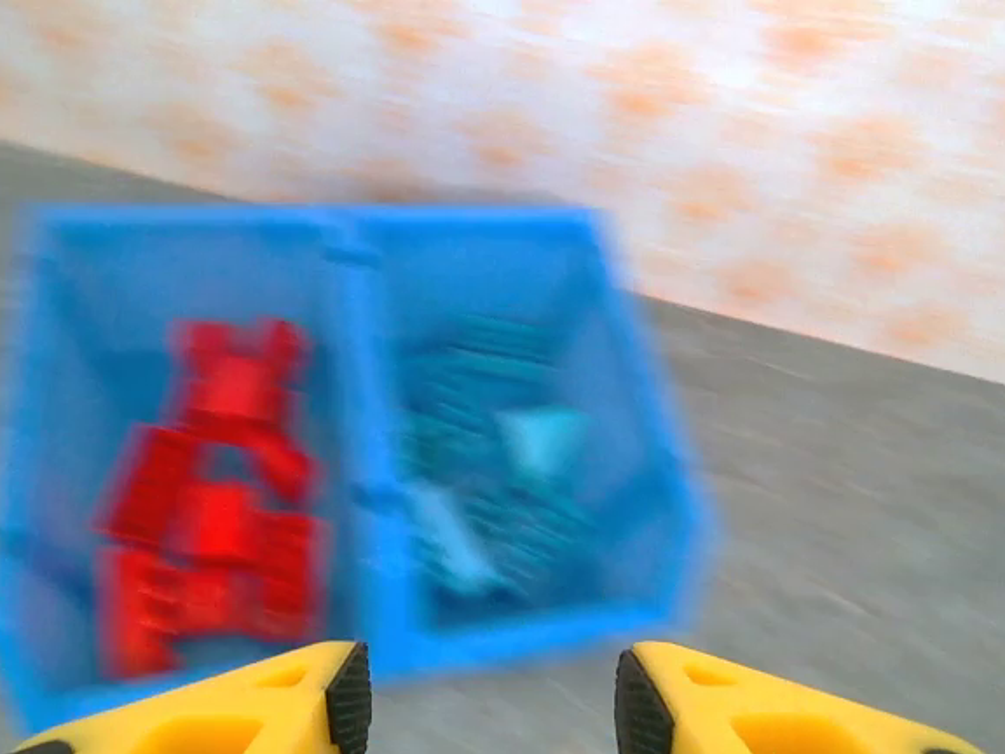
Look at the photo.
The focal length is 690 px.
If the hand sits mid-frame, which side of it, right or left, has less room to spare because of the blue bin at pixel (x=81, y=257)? left
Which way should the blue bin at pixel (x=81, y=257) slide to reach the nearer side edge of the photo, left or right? left
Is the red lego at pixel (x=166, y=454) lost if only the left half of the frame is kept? no
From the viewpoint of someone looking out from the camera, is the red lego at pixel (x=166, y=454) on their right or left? left
